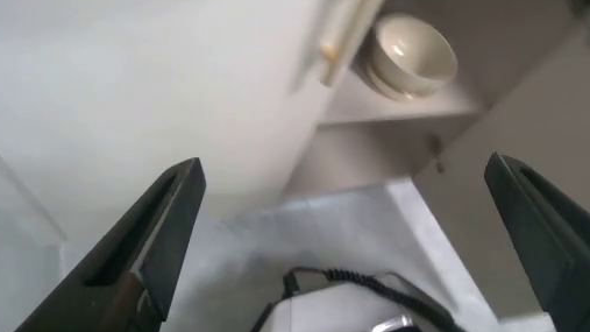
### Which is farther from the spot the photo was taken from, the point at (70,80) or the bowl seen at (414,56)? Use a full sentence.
Measured from the camera, the farther of the point at (70,80) and the bowl seen at (414,56) is the bowl seen at (414,56).

